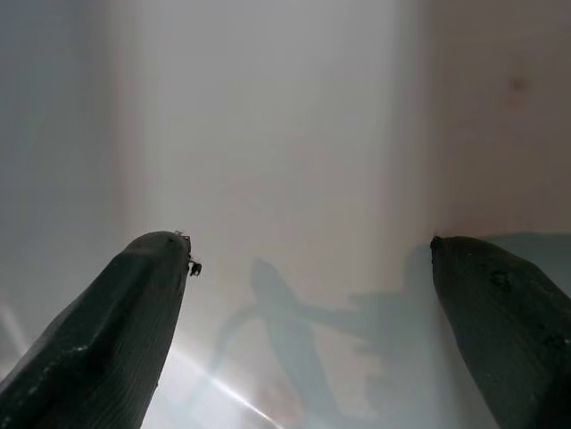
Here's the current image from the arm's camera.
- In terms of distance to the camera, which is greater: point 272,235 or point 511,269?
- Point 272,235.
- How far away does point 358,247 sit from the point where this was shot in mm? Roughly is fine.
- ~117 mm.
- In this picture, how far from the camera is point 349,360 in mm? Roughly is fine.
- ~132 mm.
- Work out how far point 291,390 is from the camera's viewpoint. In mm, please. Roughly is fine.
- ~149 mm.
